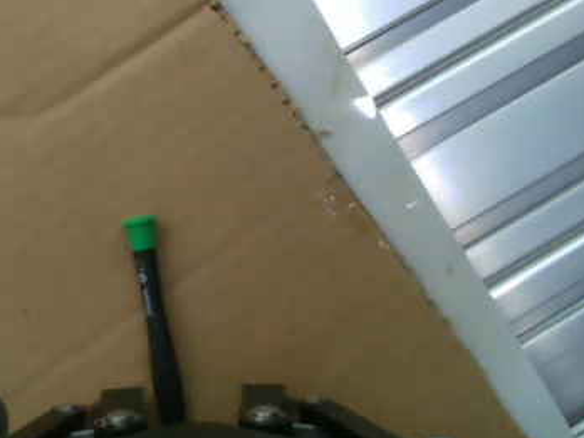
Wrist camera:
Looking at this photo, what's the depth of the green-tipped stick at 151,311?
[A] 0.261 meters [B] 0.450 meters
A

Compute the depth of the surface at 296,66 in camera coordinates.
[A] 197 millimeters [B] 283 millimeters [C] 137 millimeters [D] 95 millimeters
B

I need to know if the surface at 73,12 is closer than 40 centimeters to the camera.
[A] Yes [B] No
A

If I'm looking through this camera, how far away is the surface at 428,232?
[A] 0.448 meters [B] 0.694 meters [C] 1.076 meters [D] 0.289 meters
D

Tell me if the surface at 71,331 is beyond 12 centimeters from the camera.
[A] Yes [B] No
A

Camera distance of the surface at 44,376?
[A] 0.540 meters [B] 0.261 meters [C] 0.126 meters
B

